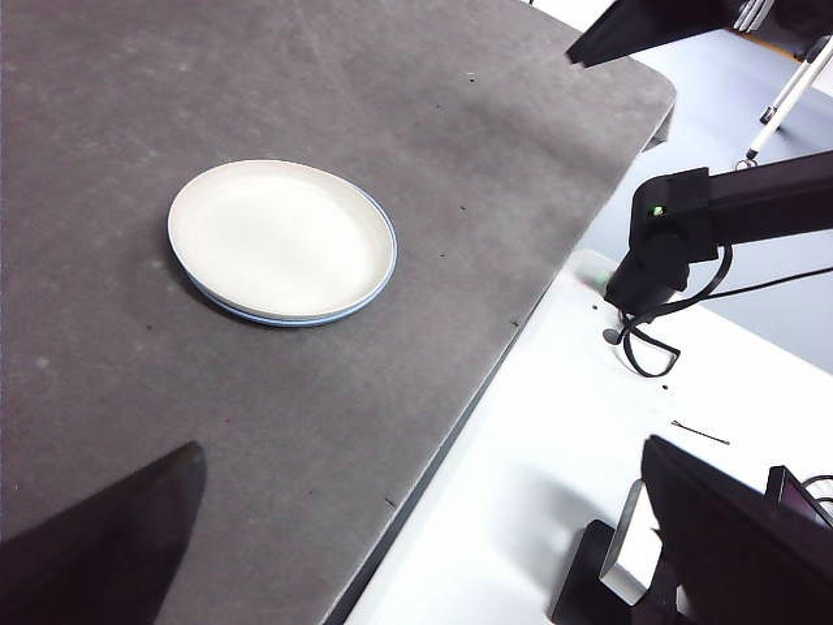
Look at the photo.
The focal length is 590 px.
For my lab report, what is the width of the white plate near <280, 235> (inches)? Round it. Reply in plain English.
The width across the white plate near <280, 235> works out to 8 in.
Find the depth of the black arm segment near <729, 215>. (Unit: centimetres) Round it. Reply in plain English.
Along the camera's viewing axis, the black arm segment near <729, 215> is 50 cm out.
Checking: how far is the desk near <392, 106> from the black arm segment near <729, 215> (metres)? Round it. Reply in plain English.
distance from the desk near <392, 106> to the black arm segment near <729, 215> is roughly 0.43 m
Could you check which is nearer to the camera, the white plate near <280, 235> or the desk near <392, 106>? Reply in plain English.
Looking at the white plate near <280, 235> and the desk near <392, 106>, what sits nearer the lens is the white plate.
